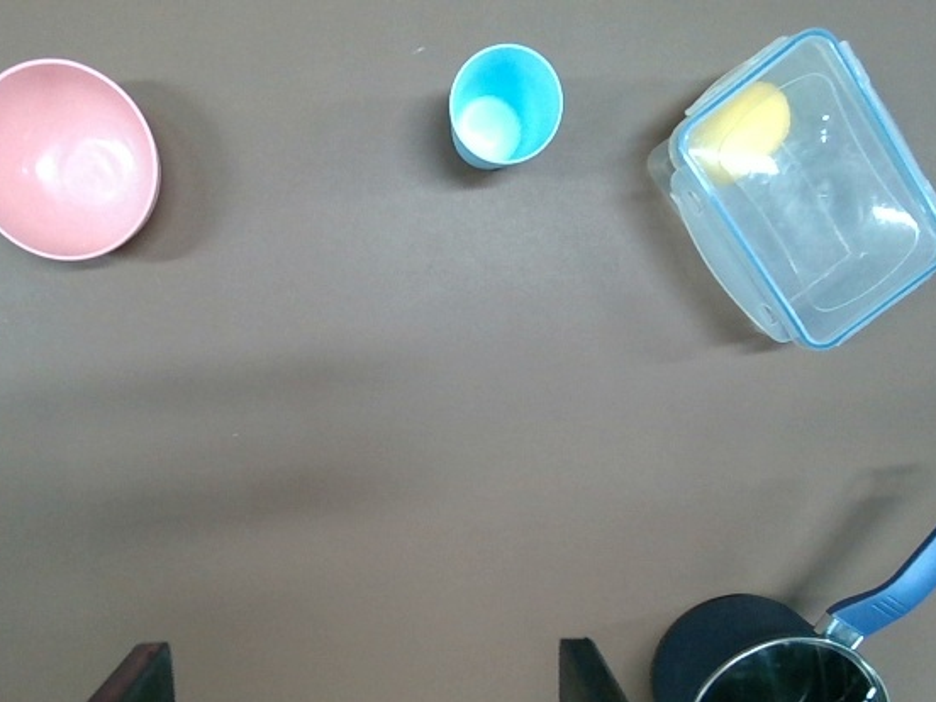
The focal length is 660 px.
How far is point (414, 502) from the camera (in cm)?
57.6
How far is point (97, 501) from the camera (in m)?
0.57
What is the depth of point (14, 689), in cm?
59.6
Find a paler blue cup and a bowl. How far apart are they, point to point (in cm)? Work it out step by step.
Paler blue cup: at (504, 92), depth ≈ 50.0 cm
Bowl: at (60, 148), depth ≈ 50.0 cm
Difference across the image ≈ 34.4 cm
Depth difference = 50.0 - 50.0 = 0.0 cm
Distance = sqrt(difference across the image^2 + depth difference^2) = sqrt(34.4^2 + 0.0^2) = 34.4 cm
